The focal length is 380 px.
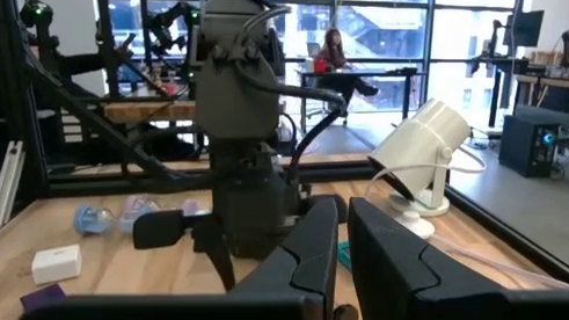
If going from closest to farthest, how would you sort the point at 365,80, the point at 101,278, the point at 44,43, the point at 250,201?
the point at 250,201 < the point at 101,278 < the point at 44,43 < the point at 365,80

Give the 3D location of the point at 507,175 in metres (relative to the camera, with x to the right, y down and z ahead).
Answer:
(1.969, 0.138, 3.166)

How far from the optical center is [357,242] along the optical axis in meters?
0.088

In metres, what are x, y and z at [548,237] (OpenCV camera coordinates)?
(1.613, 0.471, 2.164)

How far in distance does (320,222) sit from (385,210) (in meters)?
0.566

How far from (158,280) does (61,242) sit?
18.5cm

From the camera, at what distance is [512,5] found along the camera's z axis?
453.5 centimetres

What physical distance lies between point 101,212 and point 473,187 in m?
2.963

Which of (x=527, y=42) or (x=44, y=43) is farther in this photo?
(x=527, y=42)

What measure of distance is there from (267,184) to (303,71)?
3.922m

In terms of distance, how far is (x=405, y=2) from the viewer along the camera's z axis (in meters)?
4.442

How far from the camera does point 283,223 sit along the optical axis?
1.031ft

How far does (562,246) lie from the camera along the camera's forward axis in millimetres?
2065

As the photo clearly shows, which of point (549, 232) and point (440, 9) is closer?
point (549, 232)

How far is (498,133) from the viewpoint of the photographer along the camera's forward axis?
374.8 centimetres

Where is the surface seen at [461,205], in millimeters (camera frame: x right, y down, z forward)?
(303, 78, 620)

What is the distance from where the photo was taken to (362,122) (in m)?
4.450

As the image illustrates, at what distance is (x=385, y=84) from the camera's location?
4.398 m

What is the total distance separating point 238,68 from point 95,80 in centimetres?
237.1

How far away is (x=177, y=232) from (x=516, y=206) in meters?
2.861

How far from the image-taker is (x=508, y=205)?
2.585 m

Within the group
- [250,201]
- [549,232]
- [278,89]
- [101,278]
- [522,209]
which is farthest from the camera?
[522,209]

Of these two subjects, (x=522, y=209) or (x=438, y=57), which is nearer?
(x=522, y=209)
